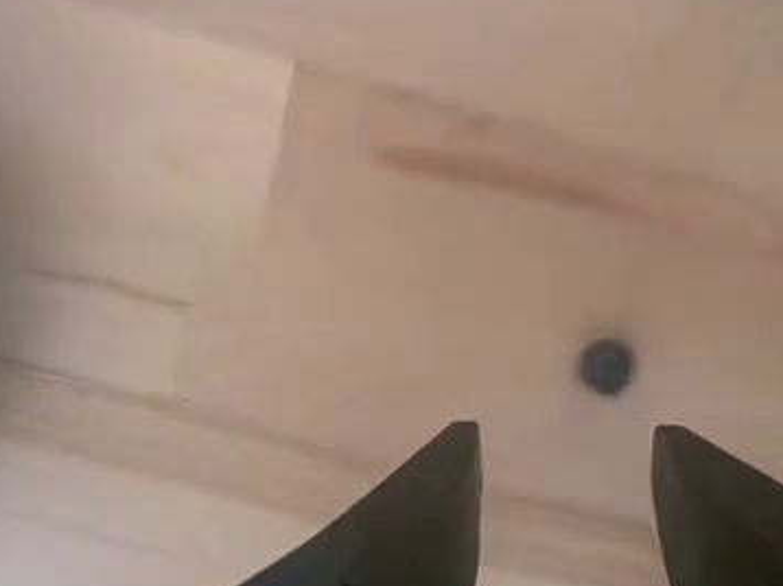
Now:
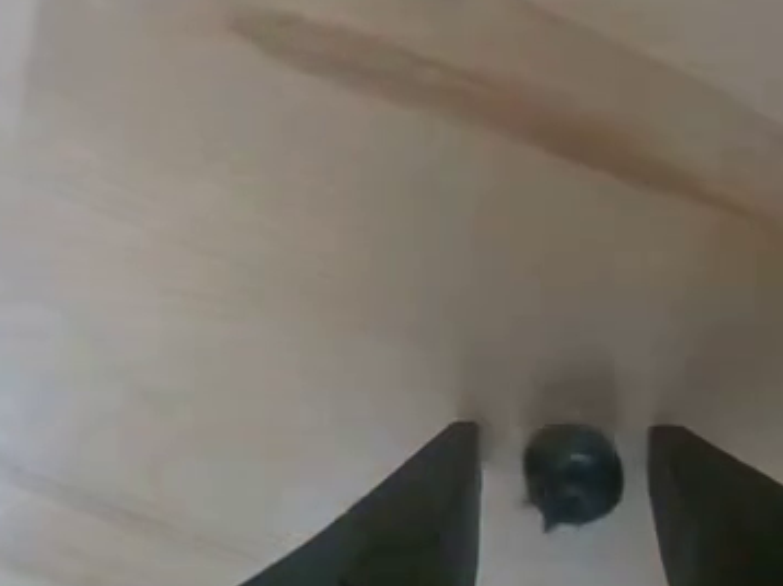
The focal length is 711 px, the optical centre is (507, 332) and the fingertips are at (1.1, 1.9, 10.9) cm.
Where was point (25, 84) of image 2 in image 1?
[268, 198]
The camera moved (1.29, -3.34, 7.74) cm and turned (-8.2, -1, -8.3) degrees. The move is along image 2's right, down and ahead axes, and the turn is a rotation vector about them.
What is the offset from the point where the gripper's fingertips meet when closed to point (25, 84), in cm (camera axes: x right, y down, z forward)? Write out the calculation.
In image 1: (268, 198)
Lens distortion: small
Corrected for the turn = (268, 198) rotated by (8.2, 1, 8.3) degrees = (302, 56)
Disparity in x = 302 - 25 = 277 px
Pixels from centre = 302 - 507 = -205 px
Depth = (focal length * move right - pixels from centre * move ahead) / disparity = (711 * 1.29 - (-205) * 7.74) / 277 = (917.19 - (-1586.7)) / 277 = 2503.89 / 277 = 9.0 cm
Right of the camera = (x - centre x) * depth / focal length = (25 - 507) * 9.0 / 711 = -6.1 cm
Down from the camera = (y - centre y) * depth / focal length = (84 - 332) * 9.0 / 711 = -3.1 cm
Offset = (right, down, depth) - fingertips = (-6.1, -3.1, 9.0) - (1.1, 1.9, 10.9) = (-7.2, -5.0, -1.9) cm
Between the fingers? no
